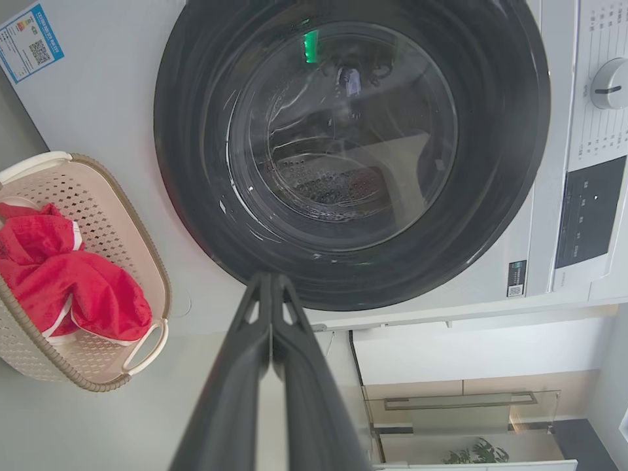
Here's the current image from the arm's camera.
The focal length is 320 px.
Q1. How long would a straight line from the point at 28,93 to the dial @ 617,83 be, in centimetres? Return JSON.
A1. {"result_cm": 68.7}

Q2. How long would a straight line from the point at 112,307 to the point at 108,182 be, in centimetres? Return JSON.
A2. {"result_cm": 17.2}

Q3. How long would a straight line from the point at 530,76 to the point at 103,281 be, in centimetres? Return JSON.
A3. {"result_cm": 55.2}

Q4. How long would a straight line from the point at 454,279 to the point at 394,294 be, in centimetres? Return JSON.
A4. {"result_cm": 9.5}

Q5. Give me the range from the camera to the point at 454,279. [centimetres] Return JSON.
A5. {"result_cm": 49.5}

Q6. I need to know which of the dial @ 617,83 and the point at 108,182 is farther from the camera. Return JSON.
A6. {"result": "point at 108,182"}

